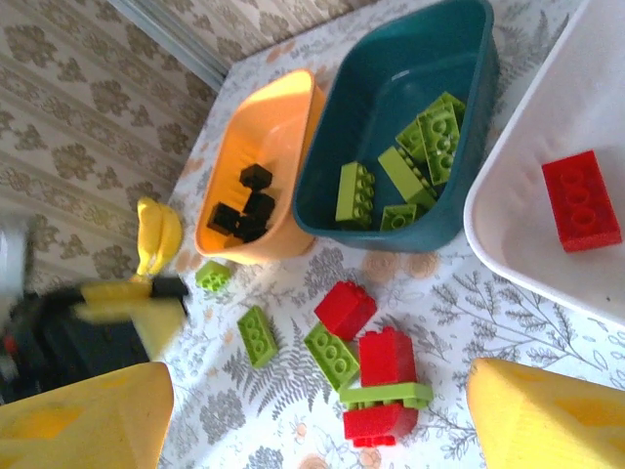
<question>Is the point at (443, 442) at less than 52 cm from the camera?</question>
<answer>Yes</answer>
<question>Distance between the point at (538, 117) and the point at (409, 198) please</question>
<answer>Close to 110 mm.</answer>
